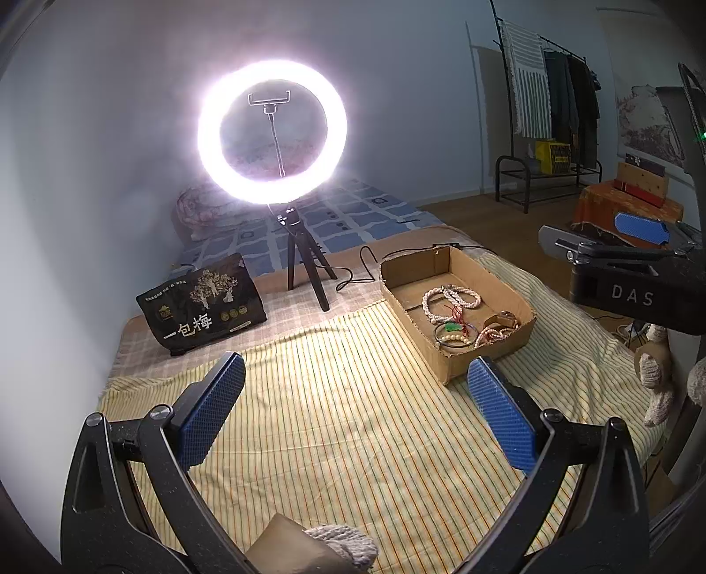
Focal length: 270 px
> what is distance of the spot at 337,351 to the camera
About 42.2 centimeters
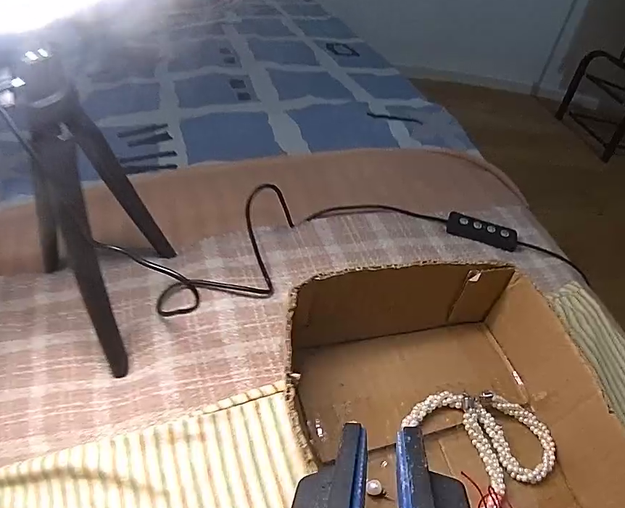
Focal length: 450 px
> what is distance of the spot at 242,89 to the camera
About 63.0 centimeters
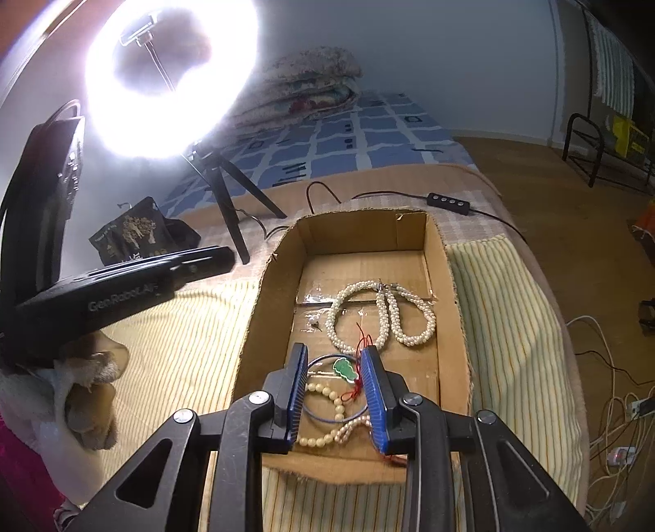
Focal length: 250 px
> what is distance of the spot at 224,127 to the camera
About 87.9 centimeters
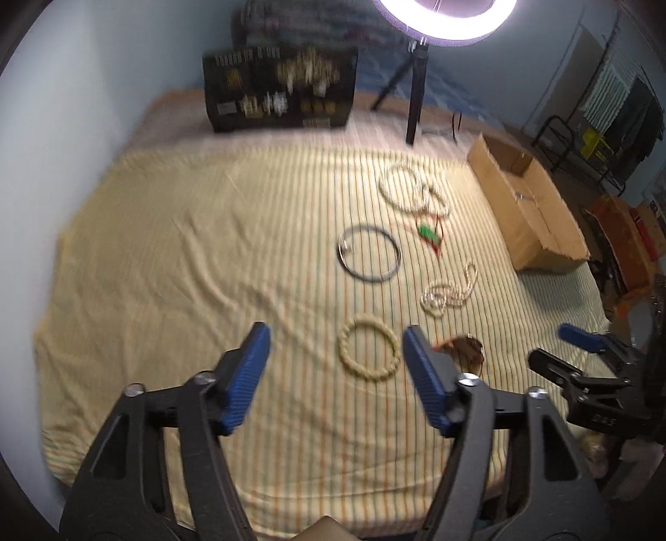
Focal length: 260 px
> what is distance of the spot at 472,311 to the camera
About 25.6 centimeters
